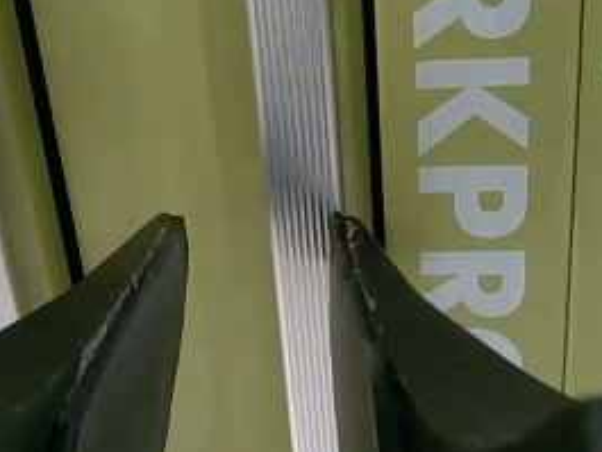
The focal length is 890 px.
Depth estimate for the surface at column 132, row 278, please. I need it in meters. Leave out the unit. 0.112
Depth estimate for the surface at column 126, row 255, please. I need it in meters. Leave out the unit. 0.121
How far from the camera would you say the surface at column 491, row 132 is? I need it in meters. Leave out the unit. 0.138
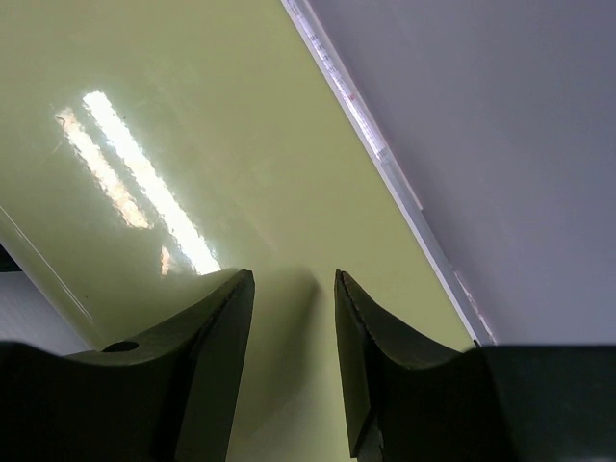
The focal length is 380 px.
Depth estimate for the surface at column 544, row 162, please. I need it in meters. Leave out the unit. 0.328
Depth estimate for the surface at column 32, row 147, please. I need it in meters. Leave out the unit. 0.122
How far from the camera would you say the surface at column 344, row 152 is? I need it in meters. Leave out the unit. 0.175
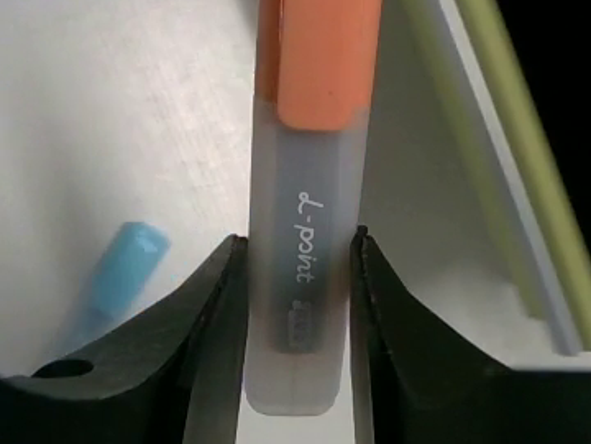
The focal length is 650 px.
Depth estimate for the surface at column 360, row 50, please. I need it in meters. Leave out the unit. 0.117
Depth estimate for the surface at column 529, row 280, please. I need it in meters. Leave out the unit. 0.259
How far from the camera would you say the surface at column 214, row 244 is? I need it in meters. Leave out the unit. 0.347
